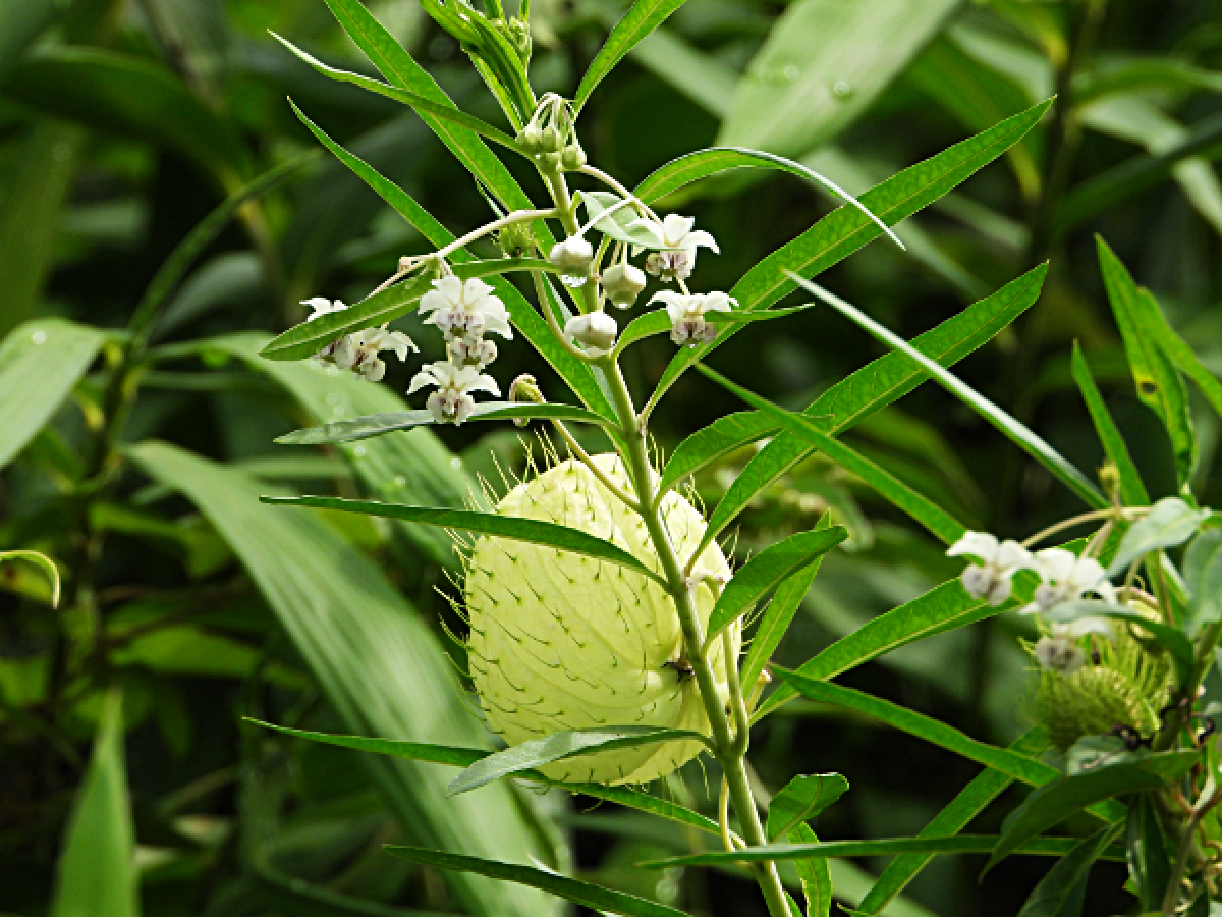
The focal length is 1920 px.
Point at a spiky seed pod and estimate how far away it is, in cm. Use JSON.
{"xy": [587, 626], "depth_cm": 41.0}
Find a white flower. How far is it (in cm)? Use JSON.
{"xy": [1068, 579], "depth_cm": 33.3}
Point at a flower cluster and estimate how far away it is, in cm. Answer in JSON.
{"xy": [1045, 596], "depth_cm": 33.2}
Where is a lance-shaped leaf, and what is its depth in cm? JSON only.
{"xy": [536, 777], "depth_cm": 41.6}
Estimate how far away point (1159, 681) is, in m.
0.372
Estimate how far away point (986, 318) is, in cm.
39.2
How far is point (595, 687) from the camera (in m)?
0.411
